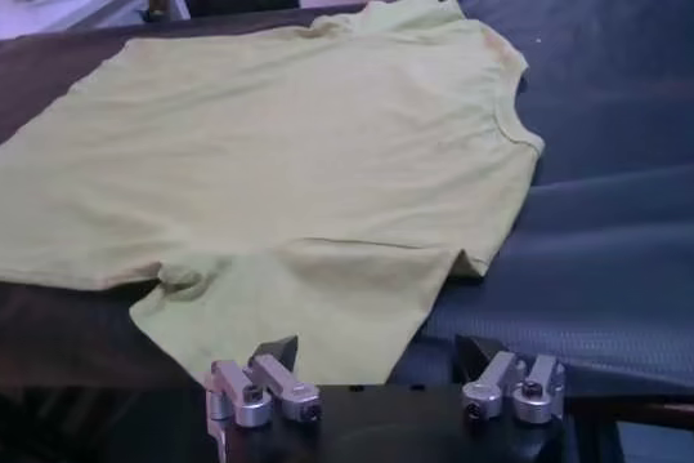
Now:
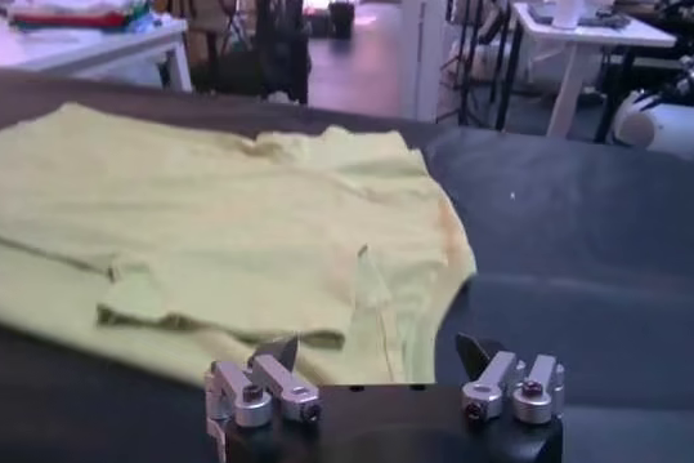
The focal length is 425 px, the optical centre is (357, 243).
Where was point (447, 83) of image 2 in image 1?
out of view
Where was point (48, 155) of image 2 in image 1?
[119, 94]
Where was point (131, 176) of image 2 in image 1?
[198, 94]
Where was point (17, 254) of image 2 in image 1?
[140, 167]
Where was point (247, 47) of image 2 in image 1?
out of view
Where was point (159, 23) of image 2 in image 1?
out of view
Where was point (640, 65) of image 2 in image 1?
out of view
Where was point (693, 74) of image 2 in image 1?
out of view
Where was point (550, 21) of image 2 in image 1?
out of view
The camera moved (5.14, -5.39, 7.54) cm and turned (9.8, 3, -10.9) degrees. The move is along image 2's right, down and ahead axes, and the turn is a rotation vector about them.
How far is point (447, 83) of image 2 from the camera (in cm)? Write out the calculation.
In image 1: out of view, so can't triangulate
Depth ≈ 350.6 cm
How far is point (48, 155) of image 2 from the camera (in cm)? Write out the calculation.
In image 1: (119, 94)
Lens distortion: small
Corrected for the turn = (119, 94) rotated by (-9.8, -3, 10.9) degrees = (128, 126)
Disparity in x = 128 - 48 = 80 px
Pixels from centre = 128 - 357 = -229 px
Depth = (focal length * move right - pixels from centre * move ahead) / disparity = (425 * 5.14 - (-229) * 7.54) / 80 = (2184.5 - (-1726.66)) / 80 = 3911.16 / 80 = 48.9 cm
